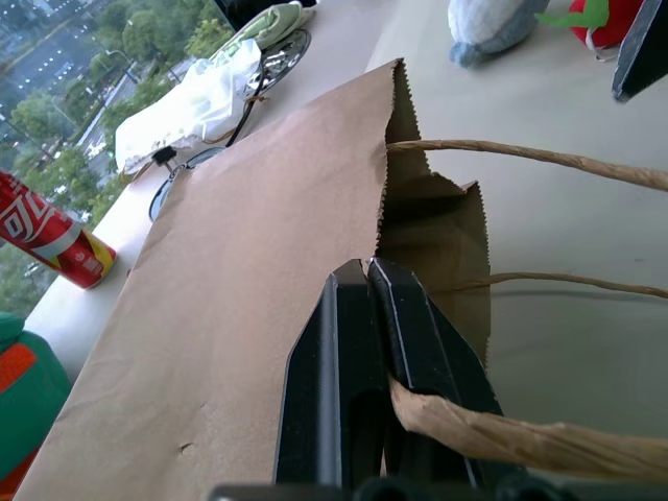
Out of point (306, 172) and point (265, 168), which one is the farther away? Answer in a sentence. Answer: Point (265, 168) is deeper.
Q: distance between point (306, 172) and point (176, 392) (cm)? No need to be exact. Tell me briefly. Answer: About 9 centimetres, straight-line.
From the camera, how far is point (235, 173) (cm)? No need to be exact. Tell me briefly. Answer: Estimated at 21 centimetres.
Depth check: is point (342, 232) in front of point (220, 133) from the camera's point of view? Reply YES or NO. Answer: YES.
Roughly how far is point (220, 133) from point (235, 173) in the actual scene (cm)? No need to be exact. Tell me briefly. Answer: 34 centimetres
